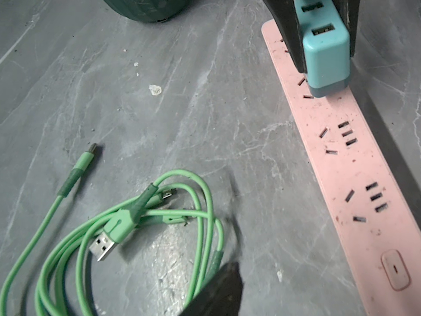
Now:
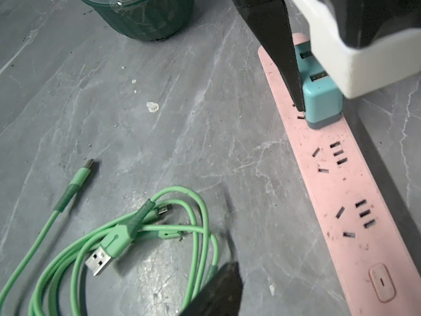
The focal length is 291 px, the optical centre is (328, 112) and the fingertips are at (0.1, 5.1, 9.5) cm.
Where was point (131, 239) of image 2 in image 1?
[135, 224]
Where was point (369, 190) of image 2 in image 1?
[380, 172]
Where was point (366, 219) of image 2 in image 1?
[378, 203]
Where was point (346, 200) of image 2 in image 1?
[356, 183]
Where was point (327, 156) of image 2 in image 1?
[335, 137]
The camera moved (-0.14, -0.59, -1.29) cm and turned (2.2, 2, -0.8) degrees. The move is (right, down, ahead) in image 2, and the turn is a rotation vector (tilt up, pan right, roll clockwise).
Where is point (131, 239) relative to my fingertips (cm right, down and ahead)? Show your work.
Same point in image 1: (135, 224)
Lens distortion: small
With the camera's turn undone = (135, 224) rotated by (-2.2, -2, 0.8) degrees = (115, 237)
Parallax in x = 115 − 131 = -16 px
Pixels from centre = 115 − 328 = -213 px
Depth = (focal length × move right − pixels from centre × move ahead) ÷ parallax = (291 × (-0.14) − (-213) × (-1.29)) ÷ (-16) = (-40.74 − 274.77) ÷ (-16) = -315.51 ÷ (-16) = 19.7 cm
Right of the camera ≈ -13.4 cm
Down from the camera ≈ 8.1 cm
From the fingertips = (right, down, depth) − fingertips = (-13.4, 8.1, 19.7) − (0.1, 5.1, 9.5) = (-13.5, 3.0, 10.2) cm
Between the fingers? no
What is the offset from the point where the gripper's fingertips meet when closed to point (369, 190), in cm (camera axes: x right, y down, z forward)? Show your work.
Same point in image 1: (380, 172)
Lens distortion: small
With the camera's turn undone = (380, 172) rotated by (-2.2, -2, 0.8) degrees = (369, 184)
Parallax in y = 184 − 190 = -6 px, too small to triangulate
Depth ≈ 18.9 cm
Right of the camera ≈ 2.6 cm
Down from the camera ≈ 4.7 cm
From the fingertips = (right, down, depth) − fingertips = (2.6, 4.7, 18.9) − (0.1, 5.1, 9.5) = (2.5, -0.4, 9.4) cm
Between the fingers? no
